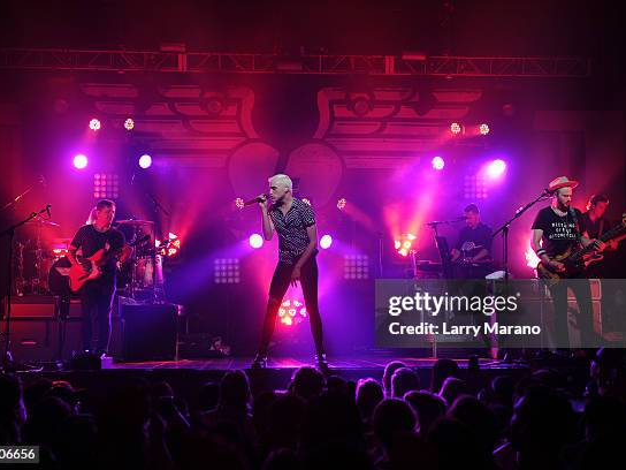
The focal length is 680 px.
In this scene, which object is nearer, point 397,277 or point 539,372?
point 539,372

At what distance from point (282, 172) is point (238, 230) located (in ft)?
5.89

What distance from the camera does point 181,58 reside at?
12761mm

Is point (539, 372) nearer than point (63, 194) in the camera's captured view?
Yes

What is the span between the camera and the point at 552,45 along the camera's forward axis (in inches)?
541

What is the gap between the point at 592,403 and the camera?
3.80 meters

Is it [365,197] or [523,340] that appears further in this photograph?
[365,197]

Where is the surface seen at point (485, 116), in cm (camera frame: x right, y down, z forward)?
(340, -233, 1344)

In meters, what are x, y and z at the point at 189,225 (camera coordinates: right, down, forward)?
(-2.64, -0.21, 14.50)

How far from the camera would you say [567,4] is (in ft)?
43.9

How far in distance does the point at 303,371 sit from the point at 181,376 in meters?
2.37

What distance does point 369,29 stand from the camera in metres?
13.6

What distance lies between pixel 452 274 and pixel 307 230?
4406 mm

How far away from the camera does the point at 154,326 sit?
10183mm

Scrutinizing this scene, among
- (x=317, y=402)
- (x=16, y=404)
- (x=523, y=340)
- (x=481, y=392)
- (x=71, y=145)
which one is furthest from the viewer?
(x=71, y=145)

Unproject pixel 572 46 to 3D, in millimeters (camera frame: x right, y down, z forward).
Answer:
(5162, -3743, 13525)

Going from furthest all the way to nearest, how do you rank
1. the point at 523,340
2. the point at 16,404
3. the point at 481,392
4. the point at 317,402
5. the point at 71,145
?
the point at 71,145
the point at 523,340
the point at 481,392
the point at 16,404
the point at 317,402

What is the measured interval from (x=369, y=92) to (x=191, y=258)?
16.2ft

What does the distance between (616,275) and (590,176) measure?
7.65ft

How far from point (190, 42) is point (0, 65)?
3514mm

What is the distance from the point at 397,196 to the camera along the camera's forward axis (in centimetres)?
1518

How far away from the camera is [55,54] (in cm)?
1247

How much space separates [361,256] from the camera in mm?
14322
